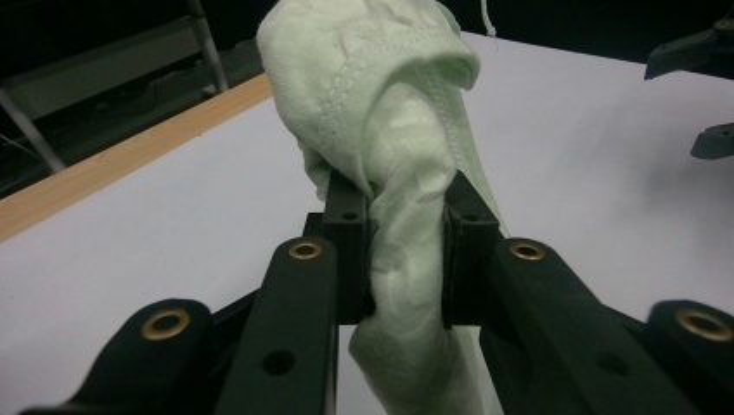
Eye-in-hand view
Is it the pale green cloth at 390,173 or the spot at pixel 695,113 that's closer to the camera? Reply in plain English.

Weighing the pale green cloth at 390,173 against the spot at pixel 695,113 for camera distance, the nearer is the pale green cloth at 390,173.

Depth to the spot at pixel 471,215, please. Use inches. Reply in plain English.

From the viewpoint of this photo, the spot at pixel 471,215 is 3.3 inches away.

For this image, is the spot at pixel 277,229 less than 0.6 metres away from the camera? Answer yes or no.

yes

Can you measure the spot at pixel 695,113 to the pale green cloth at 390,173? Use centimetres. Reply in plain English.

The spot at pixel 695,113 and the pale green cloth at 390,173 are 43.7 centimetres apart.

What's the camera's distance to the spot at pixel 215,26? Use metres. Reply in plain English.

The spot at pixel 215,26 sits 2.039 metres from the camera.

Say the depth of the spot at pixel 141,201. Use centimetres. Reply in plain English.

The camera is separated from the spot at pixel 141,201 by 31.5 centimetres.

